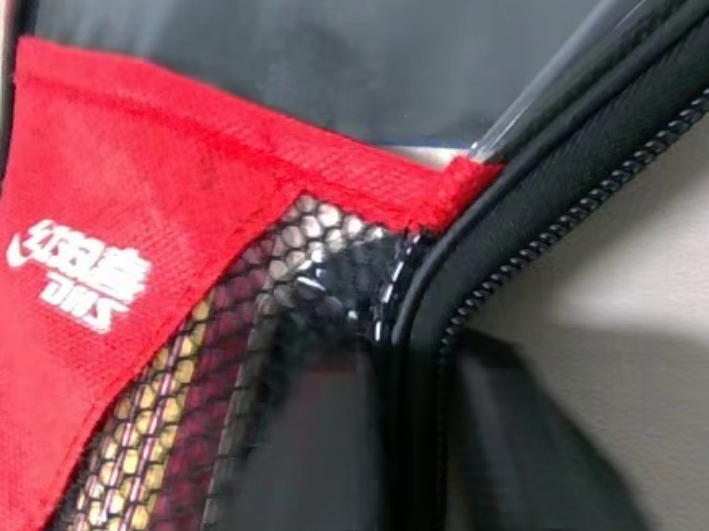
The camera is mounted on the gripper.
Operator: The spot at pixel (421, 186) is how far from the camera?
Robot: 8.7cm
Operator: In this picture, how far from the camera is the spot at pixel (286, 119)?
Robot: 10.3cm
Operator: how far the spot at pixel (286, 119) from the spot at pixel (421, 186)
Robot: 2.8cm
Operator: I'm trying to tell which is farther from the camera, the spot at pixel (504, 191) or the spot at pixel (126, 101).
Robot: the spot at pixel (126, 101)
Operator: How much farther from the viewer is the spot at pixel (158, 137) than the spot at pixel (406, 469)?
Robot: 3.3cm
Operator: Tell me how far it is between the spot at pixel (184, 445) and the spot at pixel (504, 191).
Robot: 6.1cm
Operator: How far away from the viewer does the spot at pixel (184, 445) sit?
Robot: 9.9cm
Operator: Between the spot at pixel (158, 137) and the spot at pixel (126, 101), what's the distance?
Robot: 1.2cm
